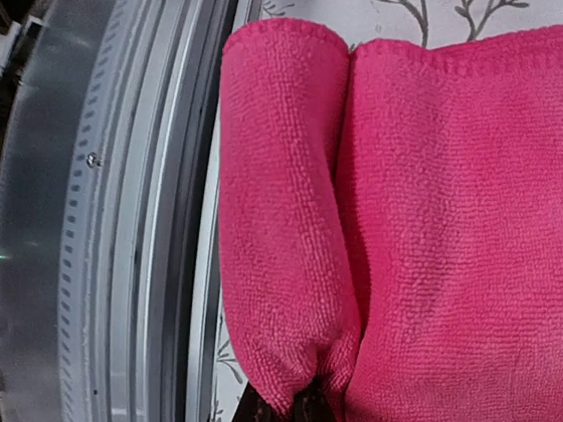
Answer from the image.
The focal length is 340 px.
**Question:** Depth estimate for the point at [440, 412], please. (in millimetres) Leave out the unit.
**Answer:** 64

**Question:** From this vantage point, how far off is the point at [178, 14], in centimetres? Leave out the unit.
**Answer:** 17

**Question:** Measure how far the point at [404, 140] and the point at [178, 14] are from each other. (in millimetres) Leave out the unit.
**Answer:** 169

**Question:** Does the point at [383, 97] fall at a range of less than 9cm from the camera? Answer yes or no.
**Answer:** Yes

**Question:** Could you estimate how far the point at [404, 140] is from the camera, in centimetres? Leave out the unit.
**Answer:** 7

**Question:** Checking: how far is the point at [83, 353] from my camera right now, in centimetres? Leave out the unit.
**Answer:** 19

